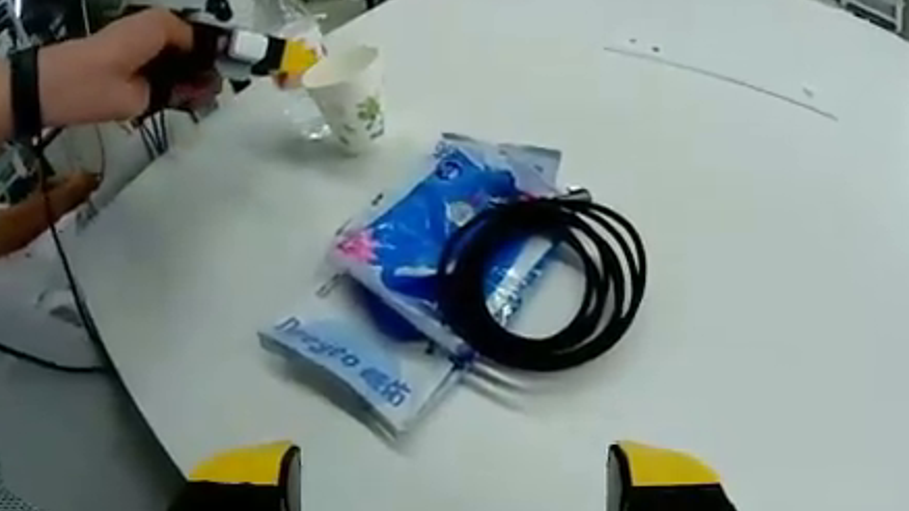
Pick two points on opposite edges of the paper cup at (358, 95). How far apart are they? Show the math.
True size ≈ 5.4 cm
Opposite edges: (322, 116), (380, 83)
Apparent size = √((380 - 322)² + (116 - 83)²) = 67 px
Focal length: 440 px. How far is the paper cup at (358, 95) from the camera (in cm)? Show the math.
Distance from the camera = focal length · true size / apparent size = 440 · 5.4 / 67 = 35.5 cm
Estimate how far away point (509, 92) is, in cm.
41.2
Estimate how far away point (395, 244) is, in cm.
27.3
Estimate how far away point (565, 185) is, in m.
0.310
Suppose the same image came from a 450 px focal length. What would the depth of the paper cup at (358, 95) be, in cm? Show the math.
Distance from the camera = focal length · true size / apparent size = 450 · 5.4 / 67 = 36.3 cm
